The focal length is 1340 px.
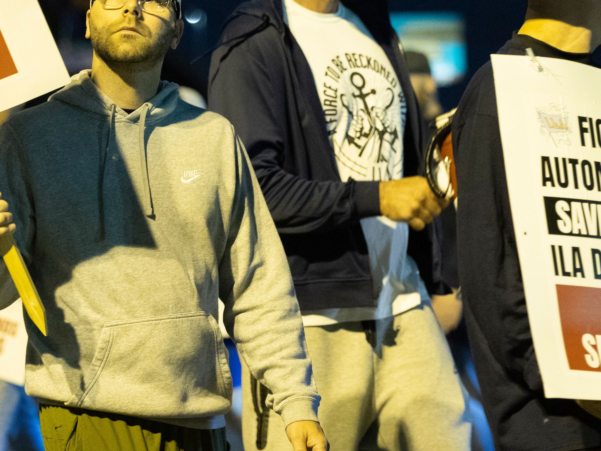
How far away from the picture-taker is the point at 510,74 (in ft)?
8.35

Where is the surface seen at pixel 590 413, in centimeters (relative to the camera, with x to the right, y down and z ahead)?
(57, 37, 262)

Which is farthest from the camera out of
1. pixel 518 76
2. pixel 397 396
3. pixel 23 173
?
pixel 397 396

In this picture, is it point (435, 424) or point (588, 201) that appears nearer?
point (588, 201)

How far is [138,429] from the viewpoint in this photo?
3103 mm

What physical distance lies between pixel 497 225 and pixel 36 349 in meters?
1.17

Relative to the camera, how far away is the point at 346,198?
3.51 metres

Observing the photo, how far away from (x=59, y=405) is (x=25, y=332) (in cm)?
193

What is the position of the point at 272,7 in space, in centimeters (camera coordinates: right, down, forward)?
(-8, -64, 391)

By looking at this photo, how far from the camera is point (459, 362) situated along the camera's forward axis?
20.2 feet

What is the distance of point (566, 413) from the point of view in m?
2.63

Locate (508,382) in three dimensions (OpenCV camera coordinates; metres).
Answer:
(0.42, 0.32, 2.68)

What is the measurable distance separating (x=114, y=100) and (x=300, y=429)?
90cm

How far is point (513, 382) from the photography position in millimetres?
2679

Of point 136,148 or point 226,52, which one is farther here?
point 226,52

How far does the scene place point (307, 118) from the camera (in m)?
3.79

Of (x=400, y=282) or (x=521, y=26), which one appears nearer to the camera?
(x=521, y=26)

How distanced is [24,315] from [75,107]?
573mm

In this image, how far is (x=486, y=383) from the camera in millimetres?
2731

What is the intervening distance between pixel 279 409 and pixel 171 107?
780mm

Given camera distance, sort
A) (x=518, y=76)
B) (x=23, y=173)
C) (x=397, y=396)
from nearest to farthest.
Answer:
(x=518, y=76) → (x=23, y=173) → (x=397, y=396)

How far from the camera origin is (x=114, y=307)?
308cm

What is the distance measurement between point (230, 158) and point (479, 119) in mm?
799
